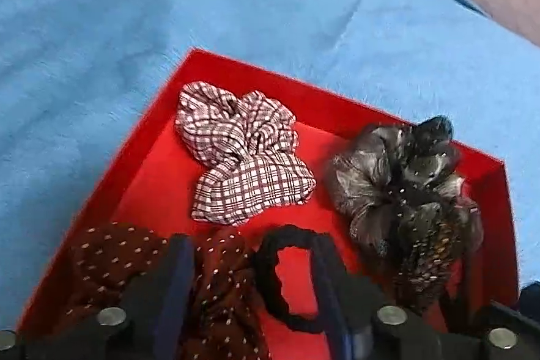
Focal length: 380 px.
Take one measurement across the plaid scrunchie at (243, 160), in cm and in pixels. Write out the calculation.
Physical span ≈ 6.0 cm
Opposite edges: (194, 157), (297, 138)
Apparent span = √((297 - 194)² + (157 - 138)²) = 105 px
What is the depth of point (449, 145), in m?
0.193
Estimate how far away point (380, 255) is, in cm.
18.1
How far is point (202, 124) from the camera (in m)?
0.206
